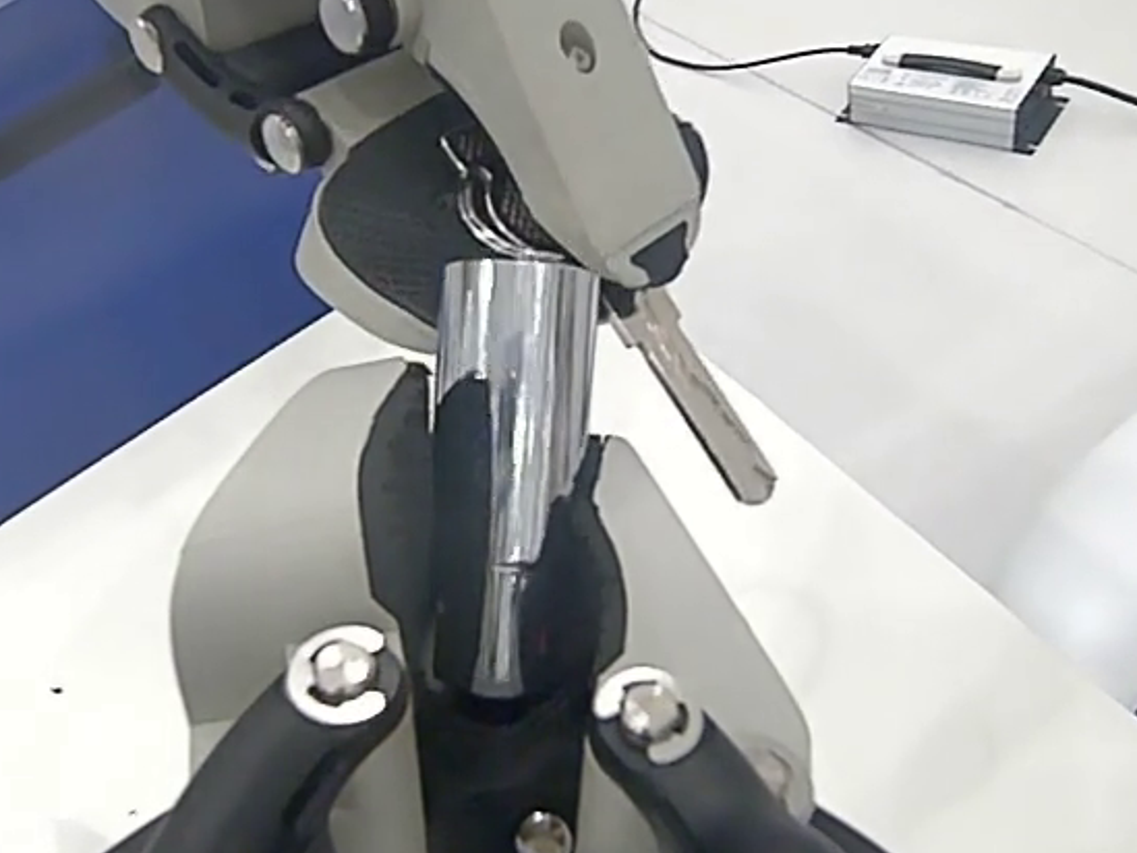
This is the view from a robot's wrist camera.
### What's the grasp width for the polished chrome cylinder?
1.5cm

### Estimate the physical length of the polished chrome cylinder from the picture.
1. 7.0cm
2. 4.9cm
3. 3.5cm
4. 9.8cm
2

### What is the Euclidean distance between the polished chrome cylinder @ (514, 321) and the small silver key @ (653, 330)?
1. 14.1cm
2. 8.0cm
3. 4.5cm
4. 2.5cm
4

